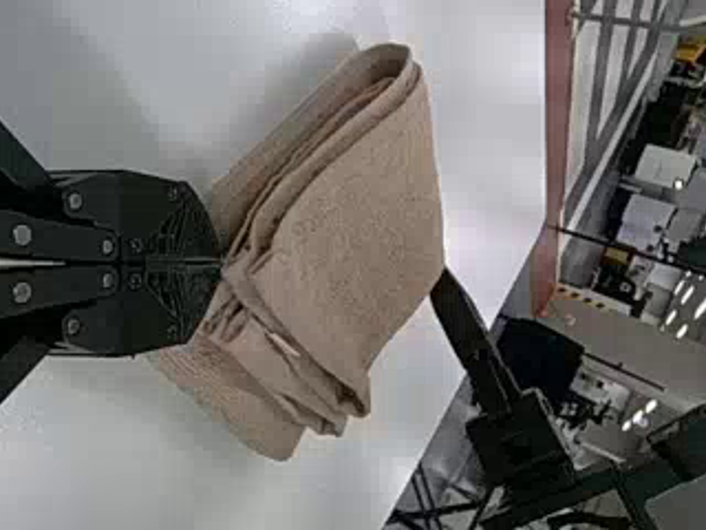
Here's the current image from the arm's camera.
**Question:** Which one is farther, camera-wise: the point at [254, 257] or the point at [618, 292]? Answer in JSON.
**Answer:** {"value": "point at [618, 292]"}

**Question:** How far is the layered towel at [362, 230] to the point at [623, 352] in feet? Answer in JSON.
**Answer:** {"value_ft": 23.0}

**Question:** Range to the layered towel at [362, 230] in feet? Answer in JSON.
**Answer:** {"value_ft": 0.9}

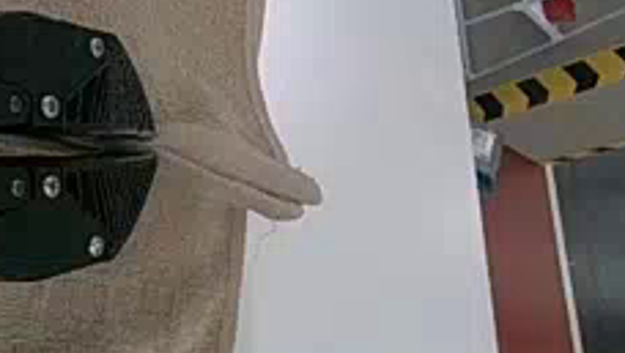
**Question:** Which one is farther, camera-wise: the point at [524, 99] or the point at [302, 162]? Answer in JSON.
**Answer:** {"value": "point at [524, 99]"}

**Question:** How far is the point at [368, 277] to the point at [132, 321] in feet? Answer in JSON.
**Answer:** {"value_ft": 0.6}

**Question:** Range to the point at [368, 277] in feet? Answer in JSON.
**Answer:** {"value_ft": 1.3}

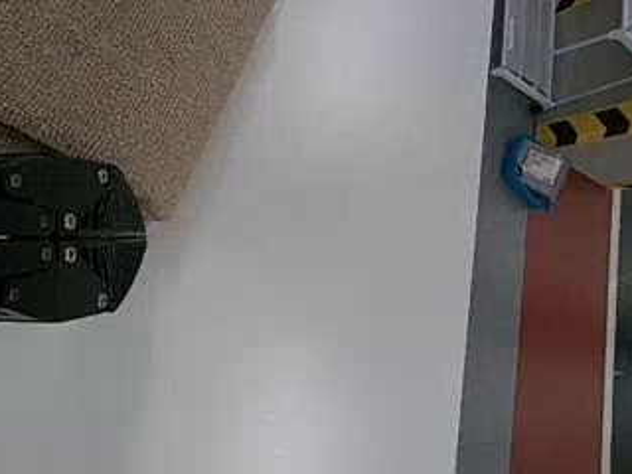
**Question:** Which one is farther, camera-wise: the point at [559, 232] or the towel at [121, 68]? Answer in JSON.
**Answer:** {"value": "point at [559, 232]"}

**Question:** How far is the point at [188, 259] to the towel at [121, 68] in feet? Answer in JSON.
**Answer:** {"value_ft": 0.3}

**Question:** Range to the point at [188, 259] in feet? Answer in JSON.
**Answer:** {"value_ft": 0.8}

